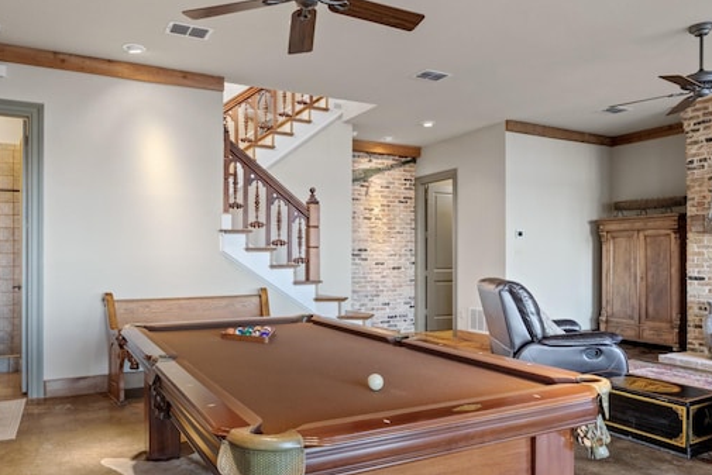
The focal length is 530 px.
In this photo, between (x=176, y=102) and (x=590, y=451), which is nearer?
(x=590, y=451)

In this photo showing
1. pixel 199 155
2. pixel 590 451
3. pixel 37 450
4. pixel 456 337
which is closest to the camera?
pixel 590 451

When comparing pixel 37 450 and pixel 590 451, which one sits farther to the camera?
pixel 37 450

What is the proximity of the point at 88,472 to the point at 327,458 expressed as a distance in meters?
2.21

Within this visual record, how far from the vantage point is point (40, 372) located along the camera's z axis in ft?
13.8

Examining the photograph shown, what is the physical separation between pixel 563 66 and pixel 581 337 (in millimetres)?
2512

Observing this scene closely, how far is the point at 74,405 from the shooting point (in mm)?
4004

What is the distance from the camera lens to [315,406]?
59.3 inches

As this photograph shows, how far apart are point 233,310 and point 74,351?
137cm

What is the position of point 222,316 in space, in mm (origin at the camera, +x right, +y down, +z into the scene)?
(-1218, 717, 4774)

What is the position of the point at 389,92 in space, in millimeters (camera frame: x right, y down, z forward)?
(350, -1535, 5717)

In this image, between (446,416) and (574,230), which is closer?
(446,416)

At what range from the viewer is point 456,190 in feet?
25.4

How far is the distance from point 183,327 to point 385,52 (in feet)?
9.44

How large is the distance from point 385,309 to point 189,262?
3886 millimetres

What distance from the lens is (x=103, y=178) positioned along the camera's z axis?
451 centimetres

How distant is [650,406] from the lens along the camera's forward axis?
3.34m

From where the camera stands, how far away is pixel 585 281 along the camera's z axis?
7814 millimetres

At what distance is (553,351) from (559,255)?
145 inches

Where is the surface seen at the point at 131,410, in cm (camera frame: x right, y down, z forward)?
(-168, 130, 389)

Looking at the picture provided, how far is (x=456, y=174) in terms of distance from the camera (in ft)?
25.6

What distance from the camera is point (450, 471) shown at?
1.44 m

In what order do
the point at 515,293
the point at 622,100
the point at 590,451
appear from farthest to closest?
the point at 622,100, the point at 515,293, the point at 590,451
